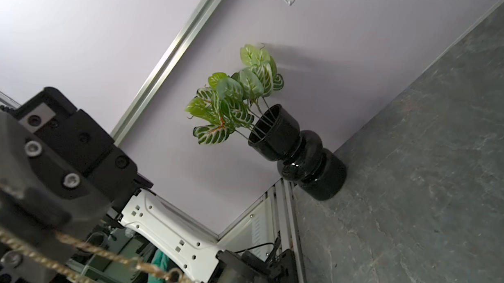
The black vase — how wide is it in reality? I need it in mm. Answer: 96 millimetres.
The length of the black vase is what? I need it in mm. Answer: 195 millimetres.
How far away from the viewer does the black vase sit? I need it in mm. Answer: 497 millimetres.
